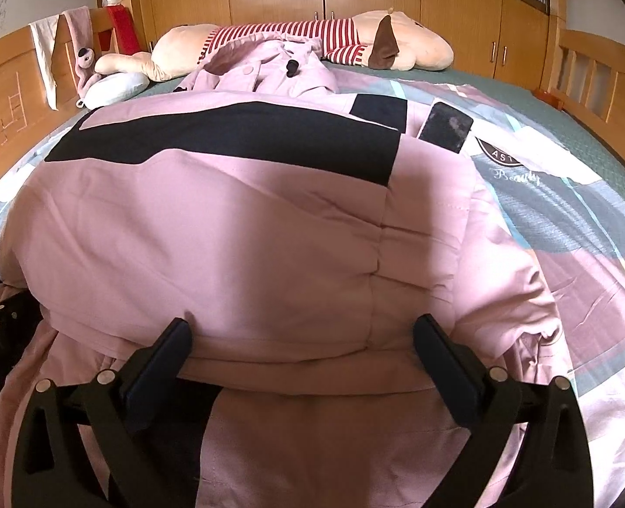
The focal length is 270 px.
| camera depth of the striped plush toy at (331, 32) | 61.0 cm |
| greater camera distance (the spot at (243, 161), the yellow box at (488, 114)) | not in this picture |
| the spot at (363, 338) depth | 10.8 cm |
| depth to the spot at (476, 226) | 12.1 cm |
